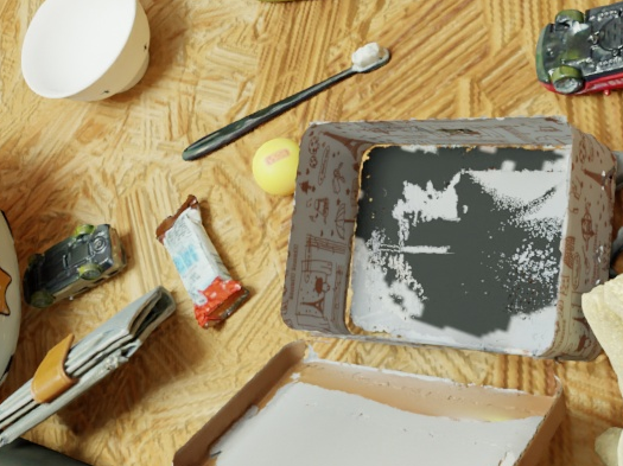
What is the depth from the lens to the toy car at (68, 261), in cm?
83.0
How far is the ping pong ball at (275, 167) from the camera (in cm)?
75.8
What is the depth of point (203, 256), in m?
0.761
